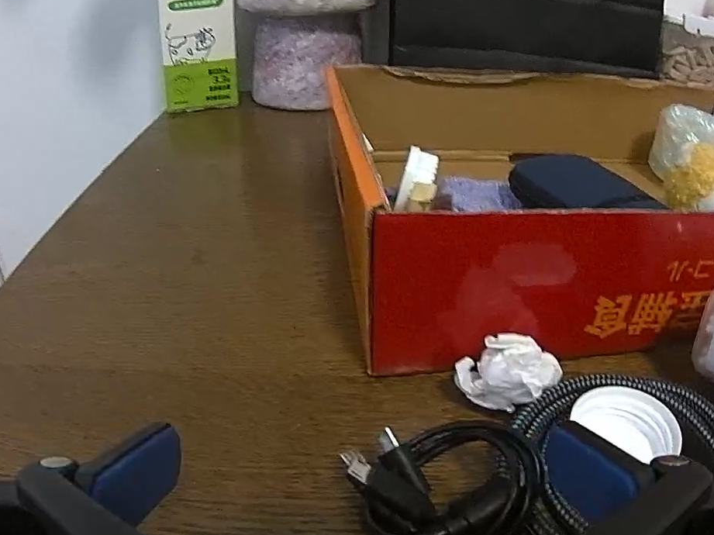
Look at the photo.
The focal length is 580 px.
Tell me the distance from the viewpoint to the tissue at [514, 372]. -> 190 millimeters.
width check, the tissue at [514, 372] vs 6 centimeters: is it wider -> No.
